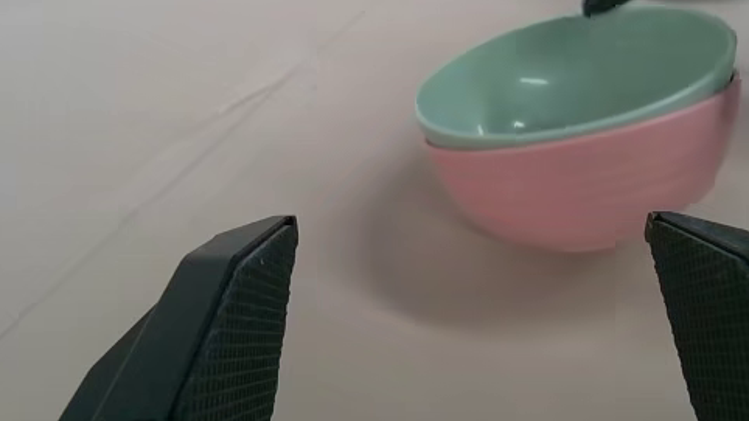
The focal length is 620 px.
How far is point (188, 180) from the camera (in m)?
0.342
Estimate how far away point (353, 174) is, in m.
0.328
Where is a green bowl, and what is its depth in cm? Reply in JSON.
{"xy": [574, 76], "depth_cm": 29.0}
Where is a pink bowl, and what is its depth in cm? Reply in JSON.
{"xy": [580, 193], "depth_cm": 21.5}
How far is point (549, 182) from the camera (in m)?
0.214
